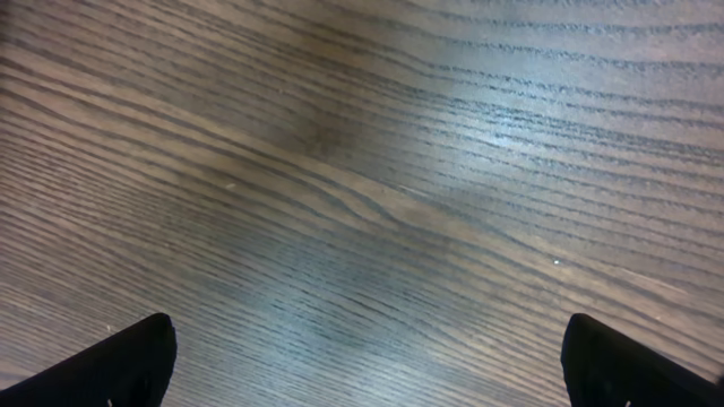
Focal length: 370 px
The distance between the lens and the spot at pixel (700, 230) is 15.3 centimeters.
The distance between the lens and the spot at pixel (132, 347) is 7.9 centimeters.
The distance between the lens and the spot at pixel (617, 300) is 16.3 centimeters.
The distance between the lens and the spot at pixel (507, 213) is 15.8 centimeters.
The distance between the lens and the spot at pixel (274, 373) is 18.7 centimeters.
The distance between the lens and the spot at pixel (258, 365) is 18.6 centimeters.
